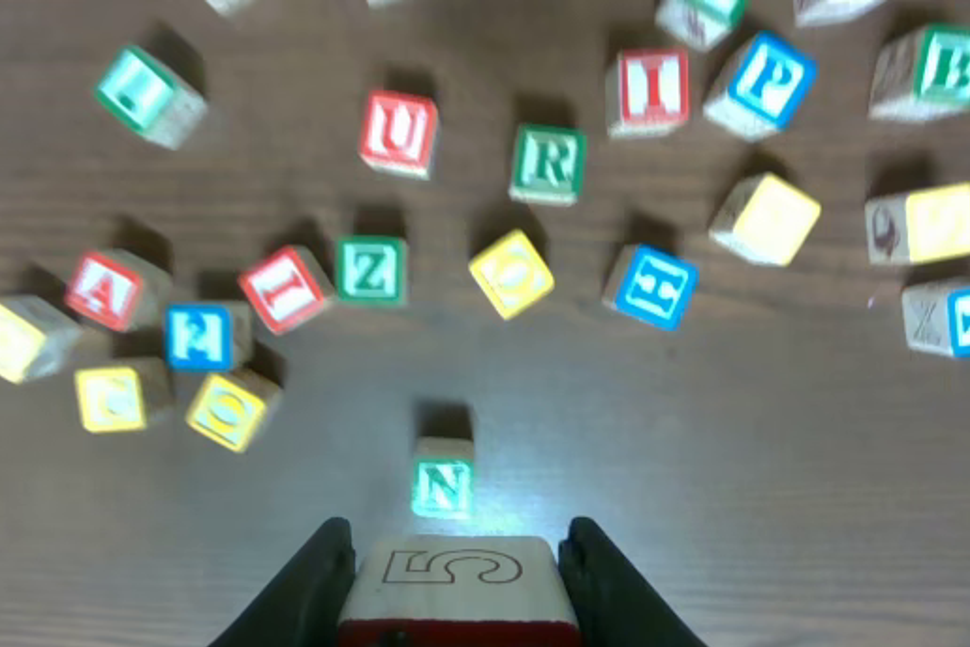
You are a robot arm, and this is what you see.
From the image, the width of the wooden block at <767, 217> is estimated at 3.9 cm.
